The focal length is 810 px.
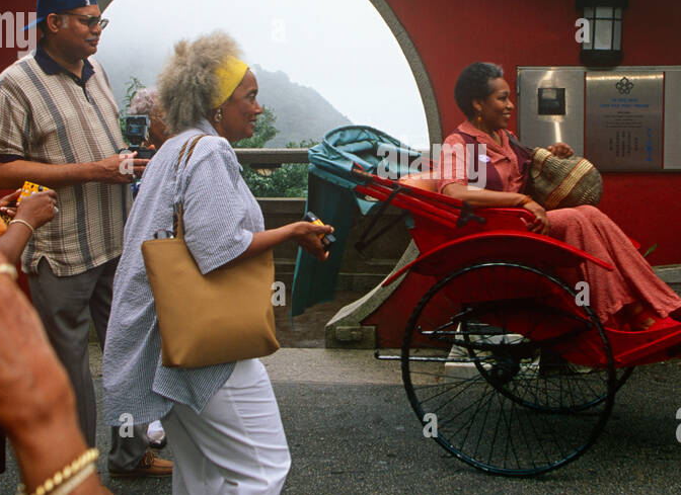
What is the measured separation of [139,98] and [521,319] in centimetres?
261

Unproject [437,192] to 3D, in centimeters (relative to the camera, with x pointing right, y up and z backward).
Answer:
(48, 27, -397)

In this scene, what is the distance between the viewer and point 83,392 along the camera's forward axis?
356 centimetres

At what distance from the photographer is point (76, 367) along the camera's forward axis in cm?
363

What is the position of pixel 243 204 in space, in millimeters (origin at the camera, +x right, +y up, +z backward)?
(-302, 138, -2614)

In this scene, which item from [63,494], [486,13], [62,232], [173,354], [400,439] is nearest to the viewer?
[63,494]

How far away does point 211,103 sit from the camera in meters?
2.74

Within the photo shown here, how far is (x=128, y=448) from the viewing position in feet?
13.5

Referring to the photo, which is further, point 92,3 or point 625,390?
point 625,390

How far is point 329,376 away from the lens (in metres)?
5.85

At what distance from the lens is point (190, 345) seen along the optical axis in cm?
249

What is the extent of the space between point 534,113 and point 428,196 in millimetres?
2704

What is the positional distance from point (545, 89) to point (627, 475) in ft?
10.9

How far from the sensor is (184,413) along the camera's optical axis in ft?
8.77

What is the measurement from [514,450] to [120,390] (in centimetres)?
228

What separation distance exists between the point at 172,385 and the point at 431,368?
144 inches

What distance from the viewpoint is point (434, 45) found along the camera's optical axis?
639cm

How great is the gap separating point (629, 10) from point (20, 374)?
600 centimetres

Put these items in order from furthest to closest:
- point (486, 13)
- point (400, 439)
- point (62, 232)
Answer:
point (486, 13)
point (400, 439)
point (62, 232)

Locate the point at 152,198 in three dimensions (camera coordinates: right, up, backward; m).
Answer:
(-0.60, 0.16, -2.68)

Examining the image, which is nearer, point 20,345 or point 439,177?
point 20,345

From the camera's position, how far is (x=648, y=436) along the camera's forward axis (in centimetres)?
435

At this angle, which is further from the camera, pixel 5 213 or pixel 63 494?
pixel 5 213
